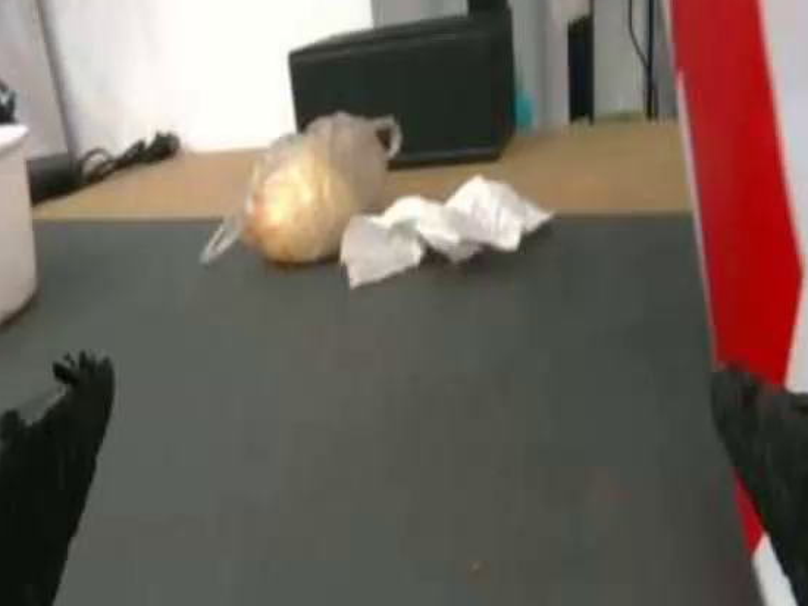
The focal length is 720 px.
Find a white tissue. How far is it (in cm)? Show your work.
Location: (484, 216)
Edge pixels: (341, 248), (533, 204)
Span in the image = sqrt((533 - 341)^2 + (248 - 204)^2) = 197 px
Actual span: about 12.6 cm
Distance from the camera = focal length * actual span / span in the image = 720 * 12.6 / 197 = 46.1 cm
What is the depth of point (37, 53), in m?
1.062
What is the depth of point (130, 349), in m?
0.411
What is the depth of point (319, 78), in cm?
70.1
